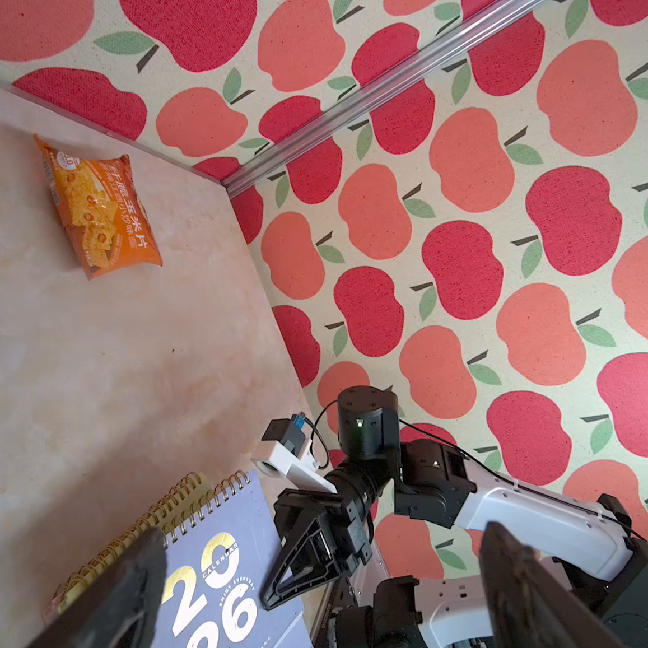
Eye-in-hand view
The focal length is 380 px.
does the orange snack packet located at [94, 194] fall within 0.21 metres of gripper tips
no
